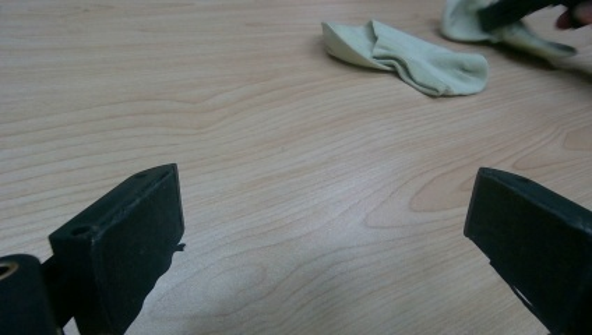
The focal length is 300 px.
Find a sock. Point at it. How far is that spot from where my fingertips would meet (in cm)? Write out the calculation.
Where the fingertips would meet: pixel (321, 187), depth ≈ 11.4 cm
Sock: pixel (443, 73), depth ≈ 25.9 cm
Ahead = object depth − fingertip depth = 25.9 − 11.4 = 14.5 cm
Right of the fingertips ≈ 11.7 cm
Down from the fingertips ≈ -8.9 cm
Total distance = √(ahead² + right² + down²) = √(14.5² + 11.7² + (-8.9)²) = 20.6 cm
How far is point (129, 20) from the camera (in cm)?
26.4
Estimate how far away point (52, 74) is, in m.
0.198
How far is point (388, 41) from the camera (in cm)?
26.8
